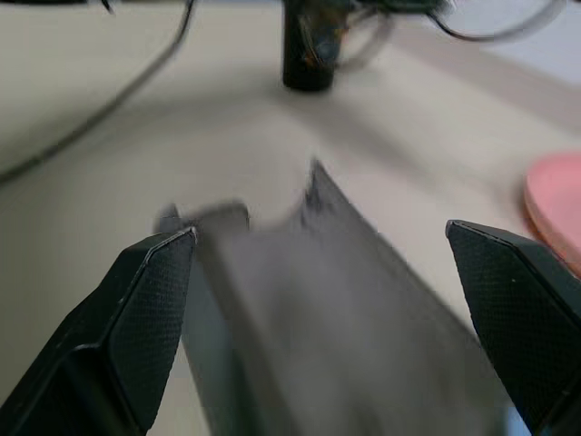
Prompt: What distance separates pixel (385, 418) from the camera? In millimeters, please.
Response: around 156 mm

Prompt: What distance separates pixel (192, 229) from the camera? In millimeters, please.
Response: around 99 mm

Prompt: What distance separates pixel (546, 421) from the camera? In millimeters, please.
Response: around 63 mm

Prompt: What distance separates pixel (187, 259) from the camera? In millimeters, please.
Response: around 93 mm

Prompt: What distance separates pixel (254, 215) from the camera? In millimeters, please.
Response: around 246 mm

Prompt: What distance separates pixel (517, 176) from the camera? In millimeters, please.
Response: around 328 mm

